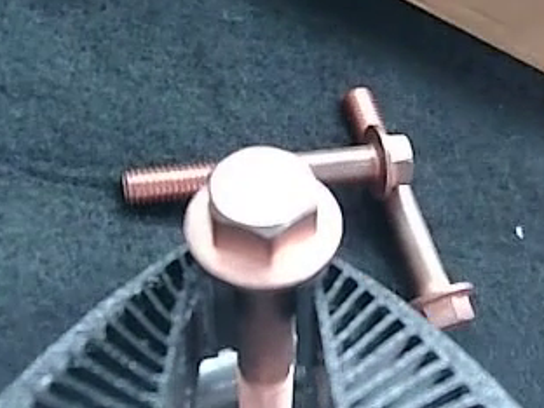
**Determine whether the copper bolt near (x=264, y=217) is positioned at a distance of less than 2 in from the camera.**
no

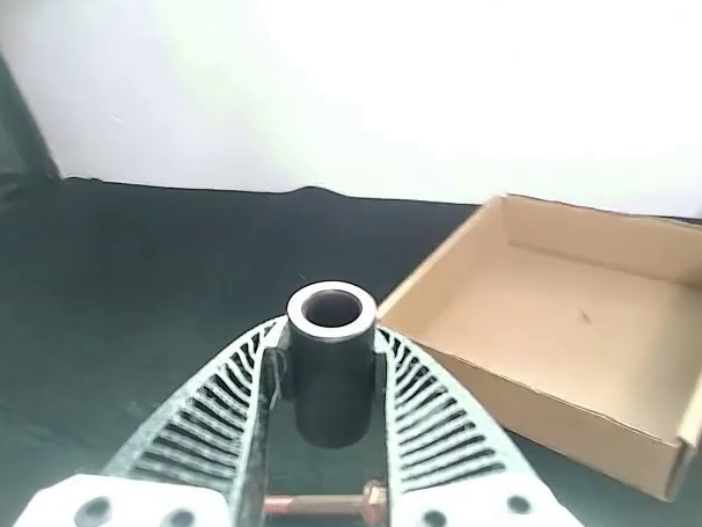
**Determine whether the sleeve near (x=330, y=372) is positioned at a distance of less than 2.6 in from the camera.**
no

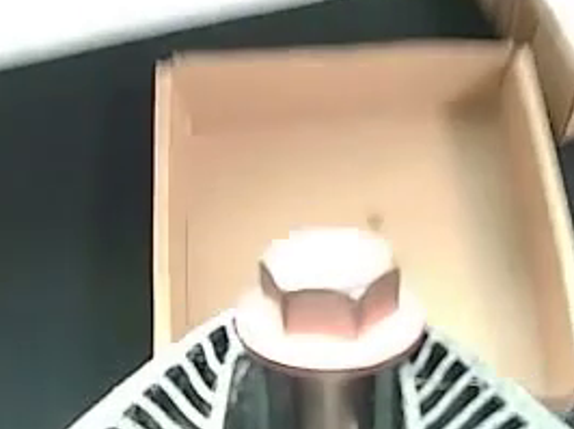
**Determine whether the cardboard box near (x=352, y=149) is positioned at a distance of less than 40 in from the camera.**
yes

